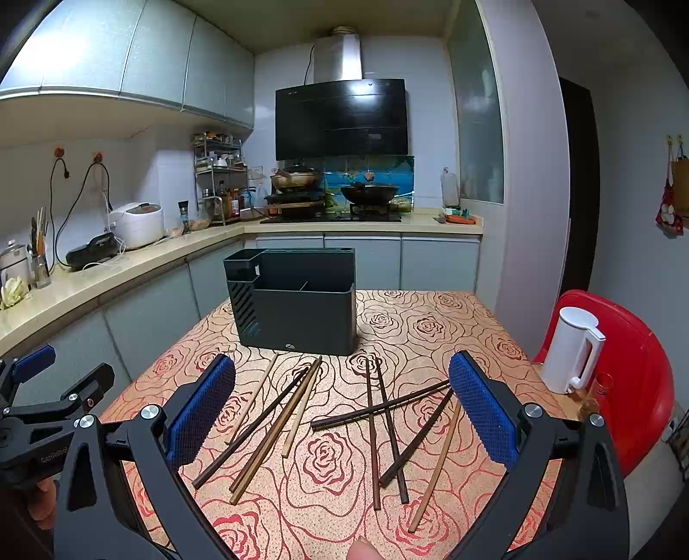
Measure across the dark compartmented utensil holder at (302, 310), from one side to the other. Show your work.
True span ≈ 17.4 cm
Edges: (290, 248), (291, 351)
Apparent span = √((291 - 290)² + (351 - 248)²) = 103 px
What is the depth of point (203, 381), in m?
0.083
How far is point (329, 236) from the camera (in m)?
1.241
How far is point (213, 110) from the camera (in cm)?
115.8
